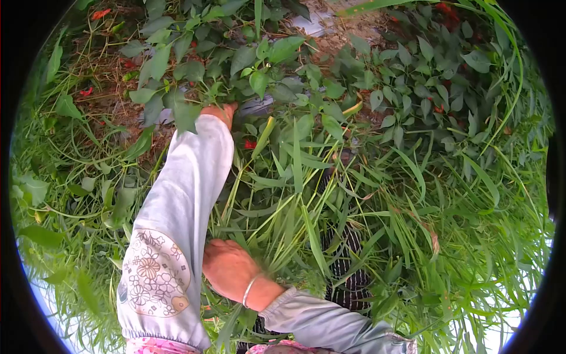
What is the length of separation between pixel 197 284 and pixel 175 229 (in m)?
0.07

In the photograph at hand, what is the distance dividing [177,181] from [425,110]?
0.44 metres

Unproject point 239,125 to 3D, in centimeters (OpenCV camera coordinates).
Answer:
(-11.1, -12.6, 41.7)

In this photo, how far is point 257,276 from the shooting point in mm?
236

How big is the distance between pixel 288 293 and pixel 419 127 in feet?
1.58

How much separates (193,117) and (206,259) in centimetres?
20.9

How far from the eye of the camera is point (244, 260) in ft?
0.82

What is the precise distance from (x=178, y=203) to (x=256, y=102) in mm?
343

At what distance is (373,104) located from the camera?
317 mm

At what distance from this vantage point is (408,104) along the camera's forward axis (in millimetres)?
275

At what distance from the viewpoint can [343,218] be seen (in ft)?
1.25

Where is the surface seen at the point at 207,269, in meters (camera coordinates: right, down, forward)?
(-0.112, 0.132, 0.219)

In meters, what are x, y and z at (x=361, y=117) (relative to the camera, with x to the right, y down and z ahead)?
(0.230, -0.178, 0.486)

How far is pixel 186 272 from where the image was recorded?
0.14 m

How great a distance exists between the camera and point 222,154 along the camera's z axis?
30.3 centimetres

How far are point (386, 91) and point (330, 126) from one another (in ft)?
0.54

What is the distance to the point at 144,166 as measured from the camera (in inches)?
18.48

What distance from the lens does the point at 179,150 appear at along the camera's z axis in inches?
9.46
